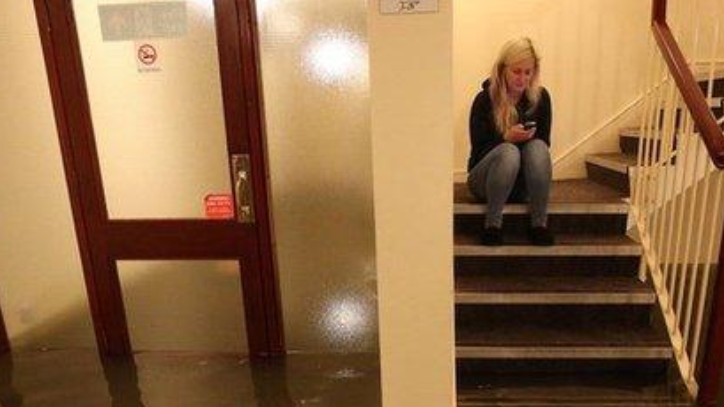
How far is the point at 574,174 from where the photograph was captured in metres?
3.13

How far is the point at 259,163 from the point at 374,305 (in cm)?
80

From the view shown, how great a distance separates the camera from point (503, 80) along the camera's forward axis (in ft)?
7.02

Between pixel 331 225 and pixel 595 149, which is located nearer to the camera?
pixel 331 225

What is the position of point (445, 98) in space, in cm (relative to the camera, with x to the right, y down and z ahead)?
(22, -26, 127)

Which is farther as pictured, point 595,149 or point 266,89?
point 595,149

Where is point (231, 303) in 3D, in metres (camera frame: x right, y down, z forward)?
(-0.59, 0.47, 2.35)

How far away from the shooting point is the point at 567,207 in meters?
2.24

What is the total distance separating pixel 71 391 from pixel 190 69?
1429 millimetres

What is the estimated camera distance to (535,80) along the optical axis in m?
2.12

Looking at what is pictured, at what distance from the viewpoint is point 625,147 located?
9.51 feet

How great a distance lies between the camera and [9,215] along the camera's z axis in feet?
8.01

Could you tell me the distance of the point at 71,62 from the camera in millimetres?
2180

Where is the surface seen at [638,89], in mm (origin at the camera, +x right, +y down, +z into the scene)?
(1742, -718, 3003)

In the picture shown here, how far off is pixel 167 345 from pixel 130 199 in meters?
0.73

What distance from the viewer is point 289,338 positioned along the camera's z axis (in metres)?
2.35

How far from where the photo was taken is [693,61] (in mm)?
2269

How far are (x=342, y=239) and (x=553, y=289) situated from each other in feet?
3.07

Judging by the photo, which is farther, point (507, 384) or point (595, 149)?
point (595, 149)

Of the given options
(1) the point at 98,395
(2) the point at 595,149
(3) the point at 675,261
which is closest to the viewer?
(3) the point at 675,261

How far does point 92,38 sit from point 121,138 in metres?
0.40

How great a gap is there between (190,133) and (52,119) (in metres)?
0.61

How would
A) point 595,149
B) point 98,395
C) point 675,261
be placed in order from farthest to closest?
point 595,149 → point 98,395 → point 675,261
